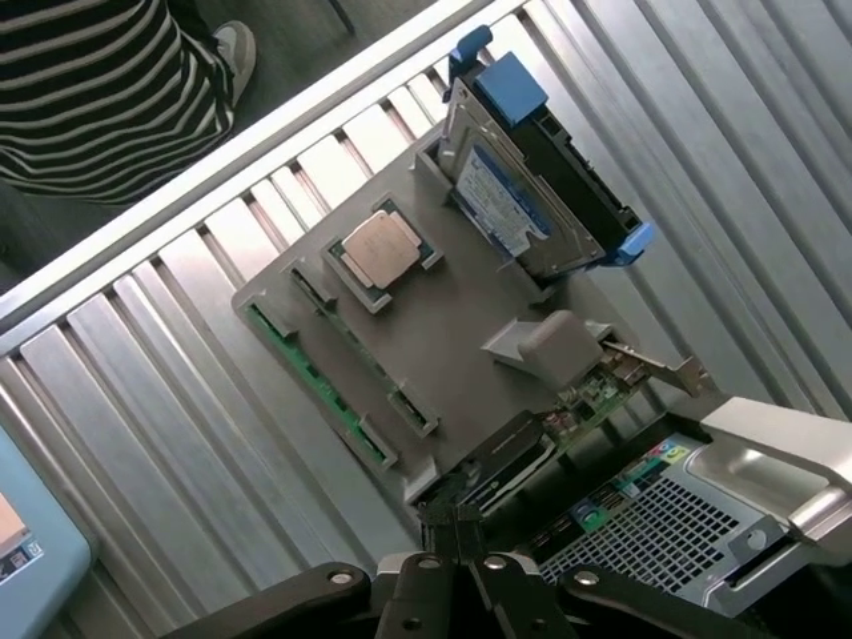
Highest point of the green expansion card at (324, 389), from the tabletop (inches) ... 1.2
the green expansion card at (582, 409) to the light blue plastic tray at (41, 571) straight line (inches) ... 14.2
